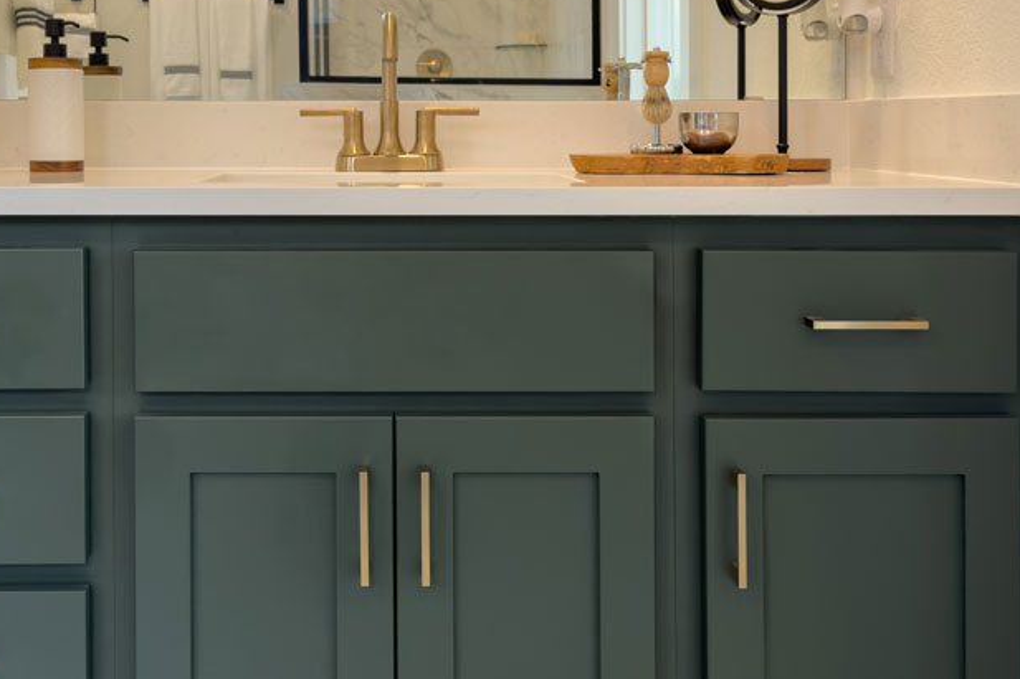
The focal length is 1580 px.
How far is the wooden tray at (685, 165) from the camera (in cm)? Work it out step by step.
Opposite edges: (571, 163), (829, 167)
True size ≈ 33.9 cm
Size in the image = sqrt((829 - 571)^2 + (167 - 163)^2) = 258 px
Depth = focal length * true size / size in the image = 1580 * 33.9 / 258 = 207.6 cm
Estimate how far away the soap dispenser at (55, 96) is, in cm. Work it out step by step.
Opposite edges: (55, 15), (58, 178)
True size ≈ 21.9 cm
Size in the image = sqrt((58 - 55)^2 + (178 - 15)^2) = 163 px
Depth = focal length * true size / size in the image = 1580 * 21.9 / 163 = 212.3 cm
